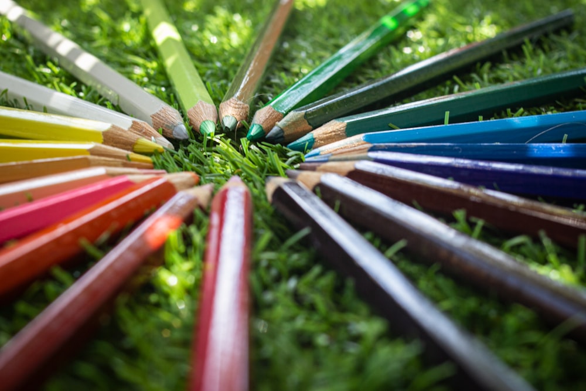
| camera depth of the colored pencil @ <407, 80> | 24cm |
